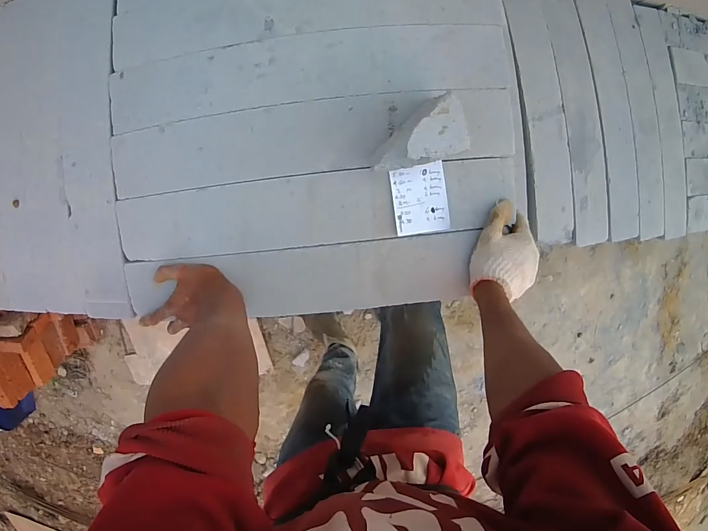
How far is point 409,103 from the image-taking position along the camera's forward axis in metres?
0.512

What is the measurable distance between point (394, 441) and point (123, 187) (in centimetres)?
55.2

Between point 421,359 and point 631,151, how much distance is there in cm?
68.8

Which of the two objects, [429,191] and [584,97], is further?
[584,97]

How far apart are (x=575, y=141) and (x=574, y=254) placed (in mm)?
783

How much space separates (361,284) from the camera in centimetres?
57.0

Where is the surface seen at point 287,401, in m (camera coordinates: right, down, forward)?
(-0.258, 0.548, 1.516)

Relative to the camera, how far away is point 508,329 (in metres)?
0.431

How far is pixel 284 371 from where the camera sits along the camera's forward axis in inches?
57.95

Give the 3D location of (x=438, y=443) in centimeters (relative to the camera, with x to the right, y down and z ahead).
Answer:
(12.6, 26.0, 53.2)

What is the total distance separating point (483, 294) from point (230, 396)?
36.2 cm

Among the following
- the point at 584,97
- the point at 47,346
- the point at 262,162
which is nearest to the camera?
the point at 262,162

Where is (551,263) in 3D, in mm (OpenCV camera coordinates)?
(766, 6, 1408)

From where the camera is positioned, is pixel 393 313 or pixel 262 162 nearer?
pixel 262 162

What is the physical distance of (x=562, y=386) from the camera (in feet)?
1.039

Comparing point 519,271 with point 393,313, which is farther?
point 393,313

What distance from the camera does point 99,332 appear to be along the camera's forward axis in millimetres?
1429

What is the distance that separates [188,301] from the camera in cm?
53.5

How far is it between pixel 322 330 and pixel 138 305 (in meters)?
0.845

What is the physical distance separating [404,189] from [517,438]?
362mm

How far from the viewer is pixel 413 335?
0.693 metres

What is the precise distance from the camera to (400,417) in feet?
1.942

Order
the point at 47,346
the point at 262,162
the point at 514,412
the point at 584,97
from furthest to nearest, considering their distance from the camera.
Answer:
the point at 47,346 → the point at 584,97 → the point at 262,162 → the point at 514,412
